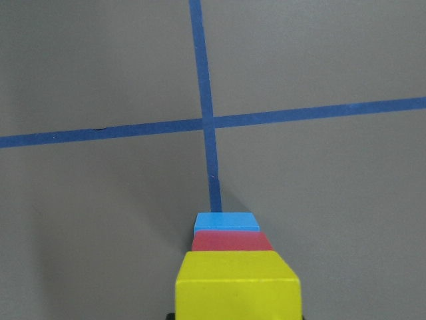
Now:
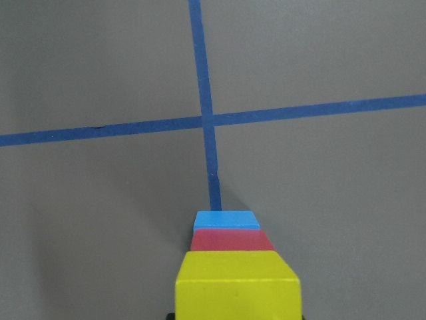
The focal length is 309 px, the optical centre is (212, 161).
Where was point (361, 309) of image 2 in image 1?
[359, 310]
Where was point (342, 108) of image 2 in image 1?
[342, 110]
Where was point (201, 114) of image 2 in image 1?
[201, 116]
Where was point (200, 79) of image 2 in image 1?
[201, 82]
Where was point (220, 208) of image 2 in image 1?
[220, 209]
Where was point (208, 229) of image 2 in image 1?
[208, 230]
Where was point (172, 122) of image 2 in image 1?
[173, 124]
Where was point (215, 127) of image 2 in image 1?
[216, 129]
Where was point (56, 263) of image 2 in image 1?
[57, 263]
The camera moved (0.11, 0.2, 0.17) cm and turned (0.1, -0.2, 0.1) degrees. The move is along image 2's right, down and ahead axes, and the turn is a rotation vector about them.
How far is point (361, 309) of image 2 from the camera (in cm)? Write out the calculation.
Same point in image 1: (359, 310)
Lens distortion: small
With the camera's turn undone = (359, 310) rotated by (-0.1, 0.2, -0.1) degrees = (361, 311)
Disparity in y = 311 − 309 = 2 px, too small to triangulate
Depth ≈ 27.6 cm
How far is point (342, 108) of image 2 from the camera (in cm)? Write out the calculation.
Same point in image 1: (342, 110)
Lens distortion: small
With the camera's turn undone = (342, 110) rotated by (-0.1, 0.2, -0.1) degrees = (343, 110)
Disparity in y = 110 − 108 = 2 px, too small to triangulate
Depth ≈ 26.6 cm
